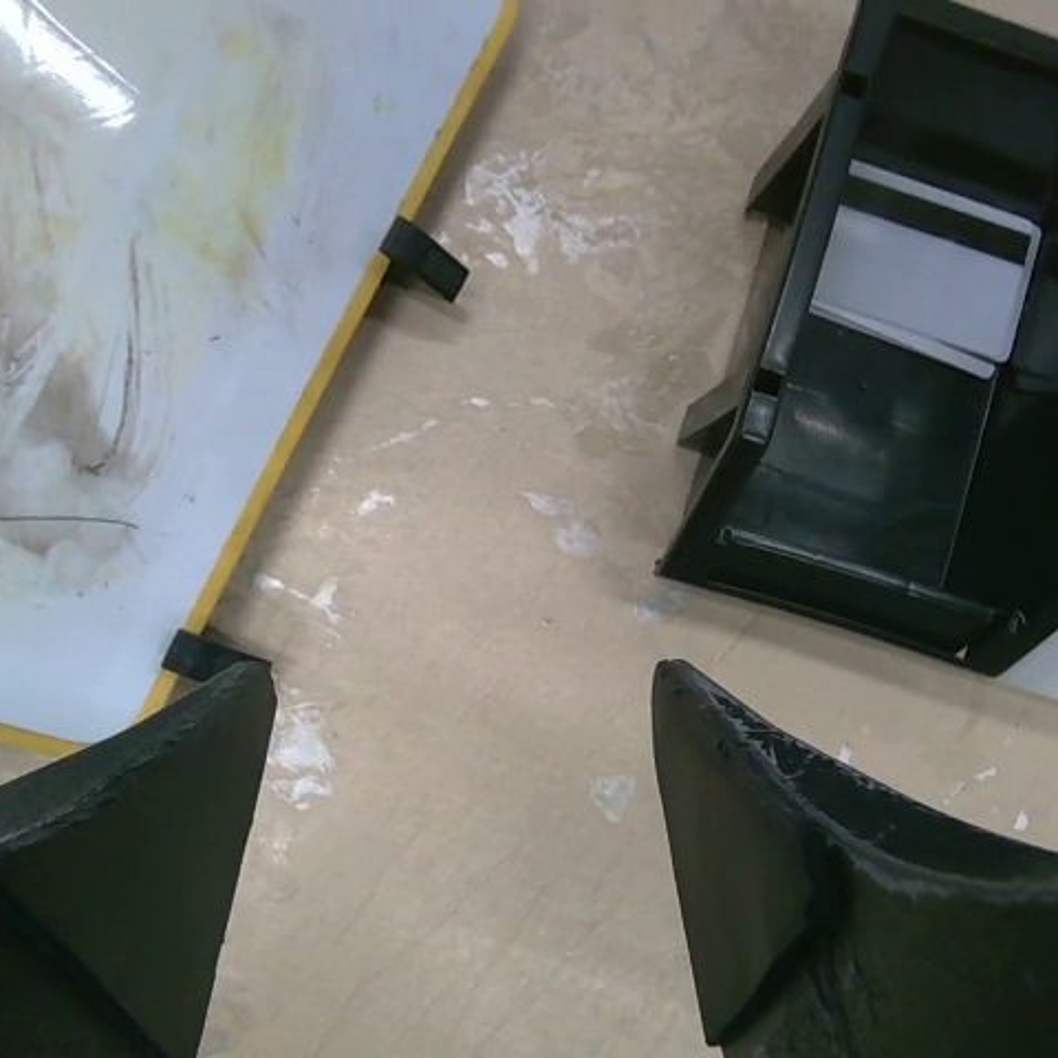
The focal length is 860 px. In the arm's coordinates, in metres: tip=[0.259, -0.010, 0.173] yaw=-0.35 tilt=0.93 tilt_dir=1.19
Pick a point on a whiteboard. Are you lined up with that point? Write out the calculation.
Whiteboard: pixel (91, 221)
Where the gripper would land if lowered straight down: (458, 648)
Error right in the image ≈ -0.101 m
Error up in the image ≈ 0.120 m
Image right, in the arm's axes = (cos(yaw), sin(yaw)) = (cos(-0.35), sin(-0.35)) = (0.939, -0.343)
Image up, in the arm's axes = (-sin(yaw), cos(yaw)) = (0.343, 0.939)
Move = error right * image right + error up * image up = -0.101 * (0.939, -0.343) + 0.120 * (0.343, 0.939) = (-0.054, 0.147) m
Target = tip + move = (0.259, -0.010) + (-0.054, 0.147) = (0.205, 0.137) m
Length of the move = sqrt((-0.054)^2 + 0.147^2) = 0.157 m
Lined up (within 0.02 m)? 0.157 >= 0.02, so no
